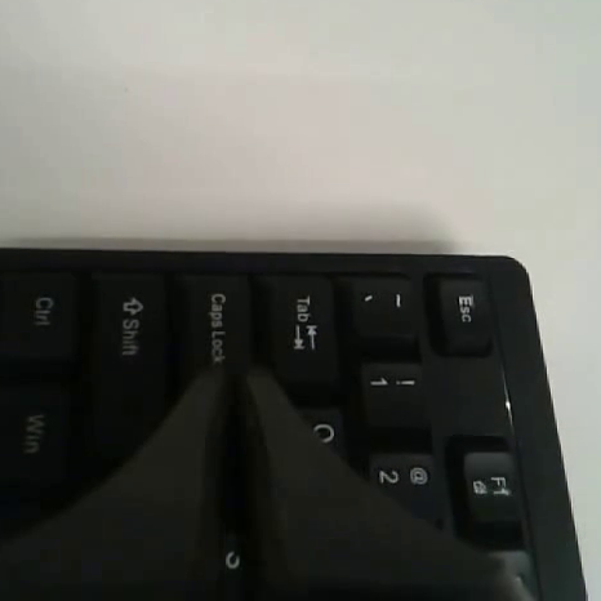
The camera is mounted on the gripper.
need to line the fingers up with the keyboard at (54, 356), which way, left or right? left
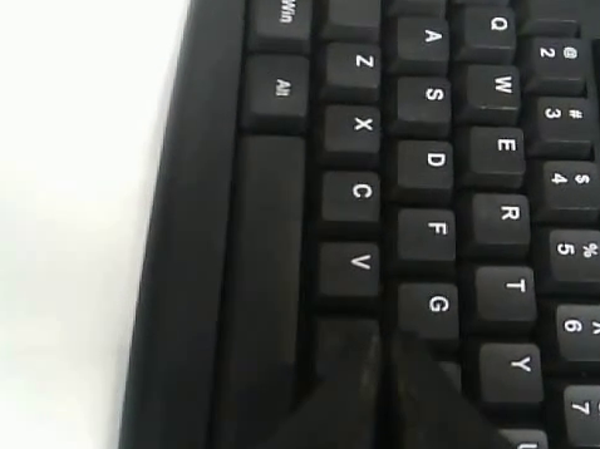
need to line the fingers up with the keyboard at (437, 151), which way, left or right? right
